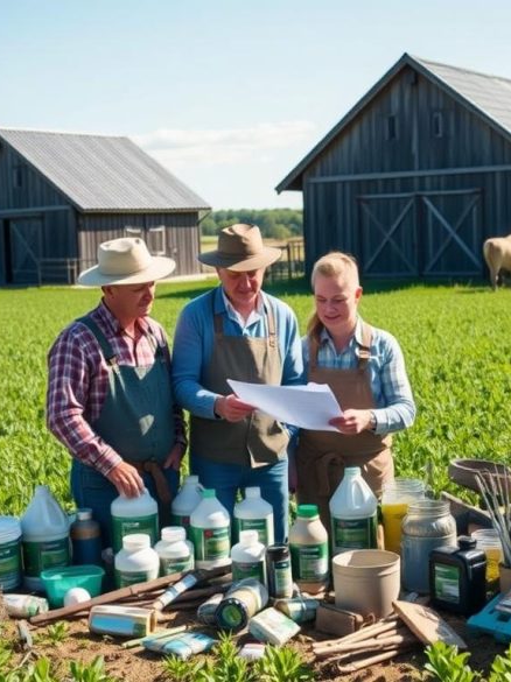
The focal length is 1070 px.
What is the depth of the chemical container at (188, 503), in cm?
507.8
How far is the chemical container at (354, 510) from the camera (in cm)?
475.0
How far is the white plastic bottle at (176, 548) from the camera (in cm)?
482.0
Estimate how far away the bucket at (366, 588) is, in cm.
436.3
